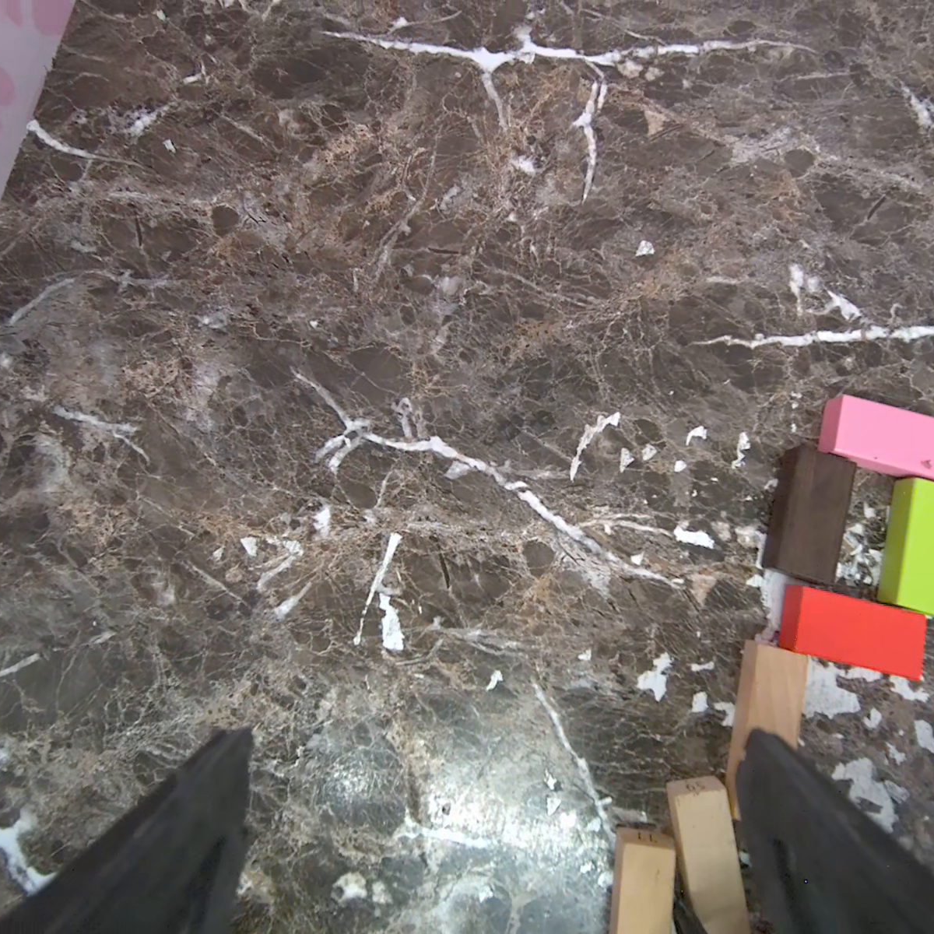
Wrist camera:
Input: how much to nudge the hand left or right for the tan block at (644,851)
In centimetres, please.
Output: Right by 6.8 centimetres
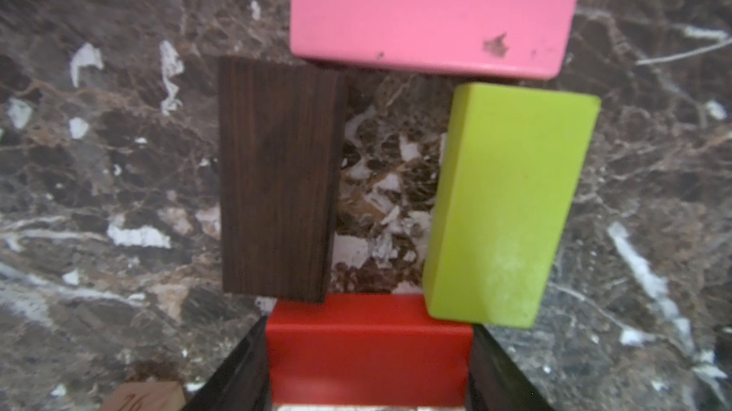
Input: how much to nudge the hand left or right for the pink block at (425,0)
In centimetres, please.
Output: Right by 1.2 centimetres
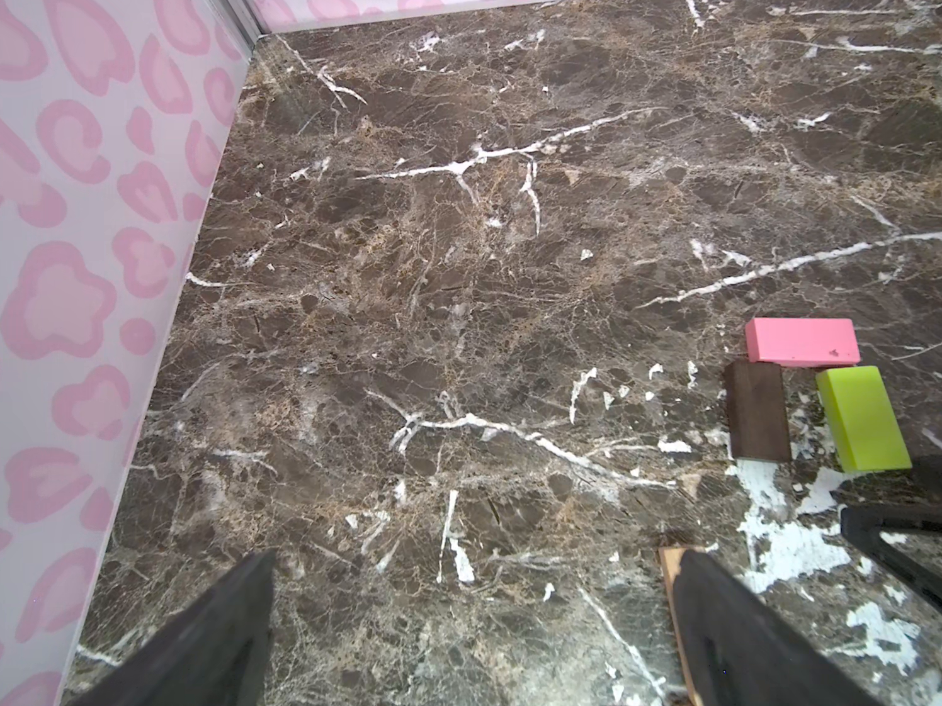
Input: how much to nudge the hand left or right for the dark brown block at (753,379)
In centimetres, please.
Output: Right by 18.6 centimetres
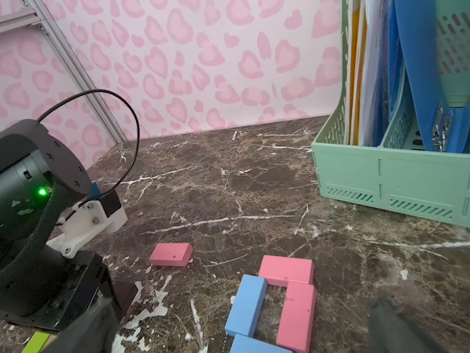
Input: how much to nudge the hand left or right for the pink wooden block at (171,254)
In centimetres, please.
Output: Left by 10.2 centimetres
